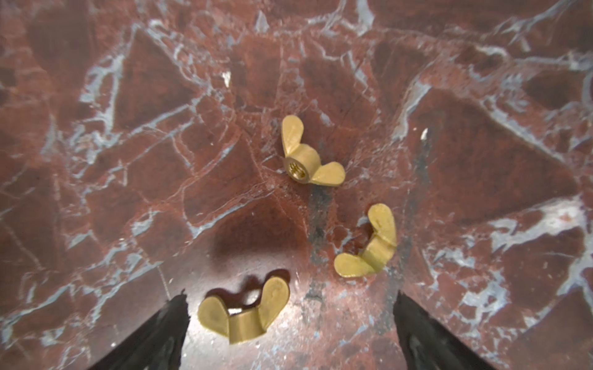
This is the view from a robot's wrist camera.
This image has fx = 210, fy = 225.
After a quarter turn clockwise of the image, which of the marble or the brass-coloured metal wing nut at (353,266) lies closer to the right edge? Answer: the marble
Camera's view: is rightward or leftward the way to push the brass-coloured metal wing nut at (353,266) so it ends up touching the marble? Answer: leftward
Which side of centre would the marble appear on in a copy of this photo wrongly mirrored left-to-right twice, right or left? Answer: left
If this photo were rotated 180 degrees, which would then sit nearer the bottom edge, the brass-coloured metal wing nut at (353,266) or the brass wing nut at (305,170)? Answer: the brass wing nut
